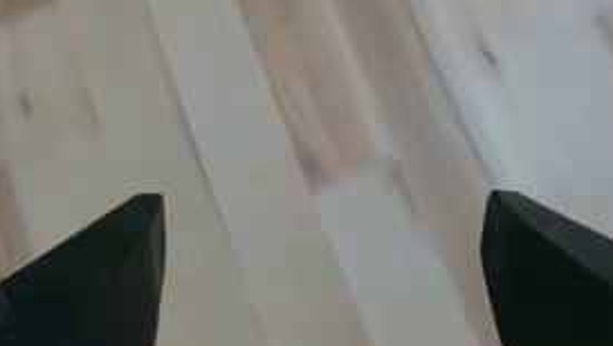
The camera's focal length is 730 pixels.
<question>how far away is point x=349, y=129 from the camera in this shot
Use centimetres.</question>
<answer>34.8</answer>
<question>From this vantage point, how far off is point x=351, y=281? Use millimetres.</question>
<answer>338</answer>
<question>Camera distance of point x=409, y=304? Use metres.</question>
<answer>0.334</answer>
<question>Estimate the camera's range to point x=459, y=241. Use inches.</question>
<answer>13.2</answer>
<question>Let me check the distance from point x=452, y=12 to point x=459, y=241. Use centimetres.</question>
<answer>11.0</answer>
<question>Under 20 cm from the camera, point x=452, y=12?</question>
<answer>nope</answer>
